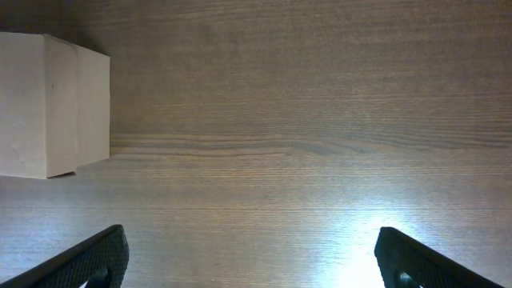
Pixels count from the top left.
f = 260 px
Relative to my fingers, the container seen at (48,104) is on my left.
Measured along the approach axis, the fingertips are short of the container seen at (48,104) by 16.6 centimetres.
